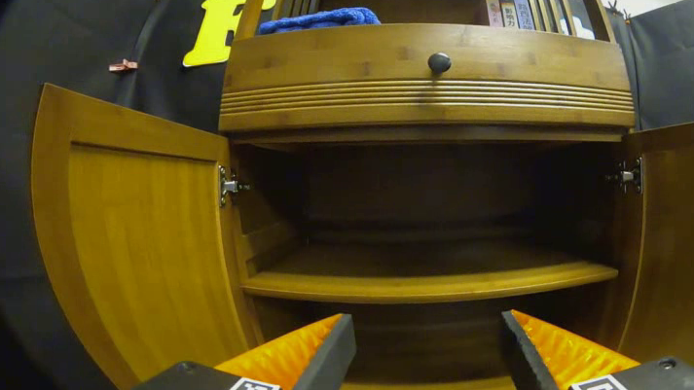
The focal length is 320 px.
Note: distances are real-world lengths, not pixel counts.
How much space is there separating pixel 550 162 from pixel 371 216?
1.439ft

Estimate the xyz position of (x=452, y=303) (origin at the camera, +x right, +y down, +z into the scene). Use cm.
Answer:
(25.3, 32.4, 72.3)

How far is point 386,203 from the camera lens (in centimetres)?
74.1

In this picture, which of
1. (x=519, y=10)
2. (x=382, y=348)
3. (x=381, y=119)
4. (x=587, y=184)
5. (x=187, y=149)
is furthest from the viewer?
(x=382, y=348)

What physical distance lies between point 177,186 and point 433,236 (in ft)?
1.928

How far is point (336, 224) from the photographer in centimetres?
76.6

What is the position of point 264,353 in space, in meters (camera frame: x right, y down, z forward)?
(-0.039, 0.074, 0.112)

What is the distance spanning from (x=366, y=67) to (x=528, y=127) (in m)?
0.220

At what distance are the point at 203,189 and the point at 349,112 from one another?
20.6cm

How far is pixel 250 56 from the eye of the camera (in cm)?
38.2

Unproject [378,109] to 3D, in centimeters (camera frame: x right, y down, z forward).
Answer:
(3.4, -11.4, 35.2)

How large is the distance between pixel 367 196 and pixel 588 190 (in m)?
0.490

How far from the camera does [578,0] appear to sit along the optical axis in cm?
74.0

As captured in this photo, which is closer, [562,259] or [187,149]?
[187,149]

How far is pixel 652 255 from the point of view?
0.233 m

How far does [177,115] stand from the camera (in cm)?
85.1

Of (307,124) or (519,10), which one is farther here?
(519,10)

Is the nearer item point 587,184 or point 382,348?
point 587,184

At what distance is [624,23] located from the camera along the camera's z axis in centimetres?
73.1

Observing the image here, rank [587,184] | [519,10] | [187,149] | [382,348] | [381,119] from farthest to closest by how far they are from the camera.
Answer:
[382,348] > [519,10] > [587,184] > [381,119] > [187,149]

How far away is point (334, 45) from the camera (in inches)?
14.26

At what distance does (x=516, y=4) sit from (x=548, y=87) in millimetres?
431

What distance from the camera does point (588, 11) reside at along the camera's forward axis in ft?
1.018
